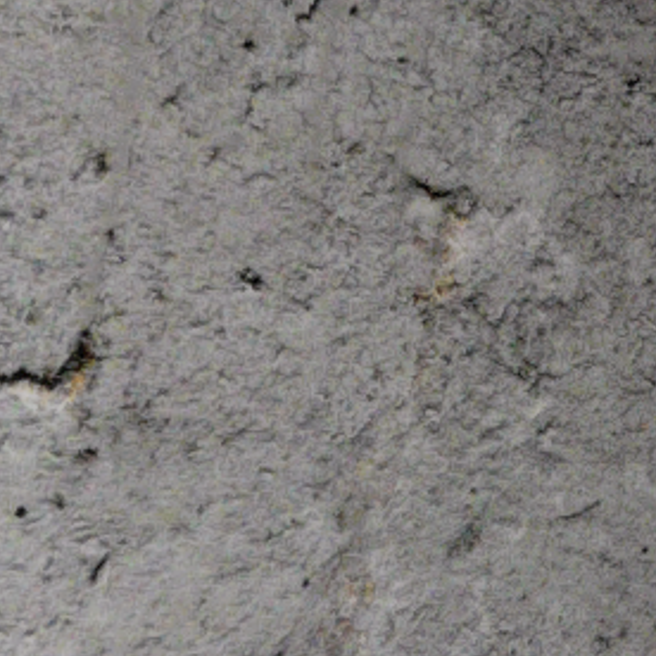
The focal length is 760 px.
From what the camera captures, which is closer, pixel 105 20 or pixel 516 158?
pixel 105 20

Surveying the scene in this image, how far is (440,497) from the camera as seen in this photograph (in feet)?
6.37

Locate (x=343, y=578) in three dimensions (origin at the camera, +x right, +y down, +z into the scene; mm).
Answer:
(24, 565, 1836)

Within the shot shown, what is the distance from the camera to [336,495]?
1.82m

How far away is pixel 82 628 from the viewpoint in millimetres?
1582

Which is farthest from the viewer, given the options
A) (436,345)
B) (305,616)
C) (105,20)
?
(436,345)

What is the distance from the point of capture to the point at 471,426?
1.97 m

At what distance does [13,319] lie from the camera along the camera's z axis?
1.48 metres

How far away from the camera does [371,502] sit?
1.86 metres

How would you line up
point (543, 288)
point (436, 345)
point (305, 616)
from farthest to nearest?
point (543, 288)
point (436, 345)
point (305, 616)

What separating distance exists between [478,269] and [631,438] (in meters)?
0.66

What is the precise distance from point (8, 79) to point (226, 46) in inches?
19.0

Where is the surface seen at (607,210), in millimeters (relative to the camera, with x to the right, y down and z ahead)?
(747, -333, 2129)

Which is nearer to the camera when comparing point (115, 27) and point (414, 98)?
point (115, 27)

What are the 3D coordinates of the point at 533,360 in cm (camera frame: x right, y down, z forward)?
(52, 7, 204)

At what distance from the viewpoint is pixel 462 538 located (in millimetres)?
1973

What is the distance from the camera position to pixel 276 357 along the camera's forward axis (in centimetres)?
173

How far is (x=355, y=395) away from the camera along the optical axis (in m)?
1.83

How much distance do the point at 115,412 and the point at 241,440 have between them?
29 cm

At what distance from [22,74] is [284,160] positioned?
596 millimetres

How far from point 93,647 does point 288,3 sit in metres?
1.46

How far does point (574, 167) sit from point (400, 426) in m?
0.84
